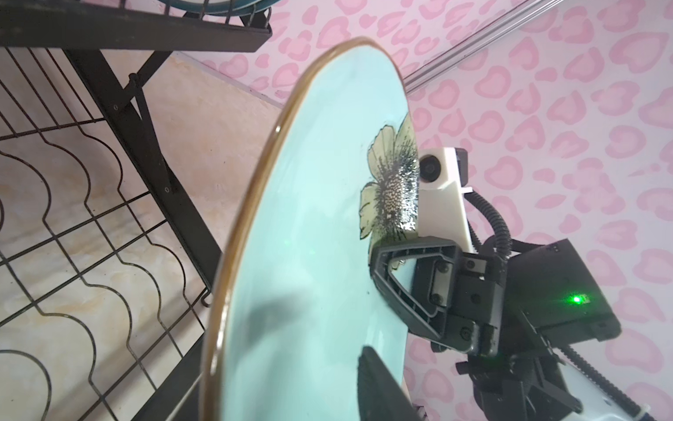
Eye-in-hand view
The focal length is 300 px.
Next, the distance between the point at [58, 419] and the point at [412, 371]. Measure in mm.
~754 mm
Next, the distance between the point at [28, 343] and the point at [73, 402]. Measure in mm.
~58 mm
Next, the distance between the point at [577, 315] and the point at [215, 31]. Measure in mm.
~309 mm
At what distance from the camera does the point at [577, 315] appear? Measure in mm.
~252 mm
